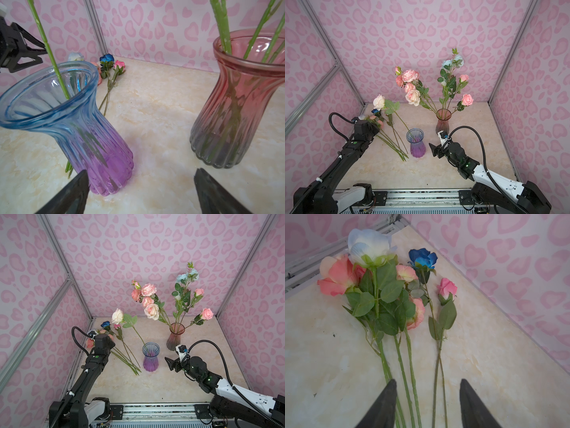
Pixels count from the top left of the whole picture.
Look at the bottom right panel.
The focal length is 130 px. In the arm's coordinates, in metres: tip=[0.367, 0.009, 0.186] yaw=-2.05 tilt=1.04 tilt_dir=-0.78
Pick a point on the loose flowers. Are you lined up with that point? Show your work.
Loose flowers: pixel (385, 298)
Where the gripper would land, going straight down: (381, 387)
Error right in the image ~ -0.023 m (measured in the arm's xy plane; from this camera angle, the point appears right of the landing spot)
Error up in the image ~ 0.136 m
Image right, in the arm's axes = (cos(yaw), sin(yaw)) = (cos(-2.05), sin(-2.05)) = (-0.461, -0.887)
Image up, in the arm's axes = (-sin(yaw), cos(yaw)) = (0.887, -0.461)
Move = error right * image right + error up * image up = -0.023 * (-0.461, -0.887) + 0.136 * (0.887, -0.461) = (0.131, -0.042) m
New position = tip + move = (0.367, 0.009) + (0.131, -0.042) = (0.498, -0.033) m
Length of the move = sqrt(0.131**2 + (-0.042)**2) = 0.138 m
Lined up (within 0.02 m)? 0.138 >= 0.02, so no
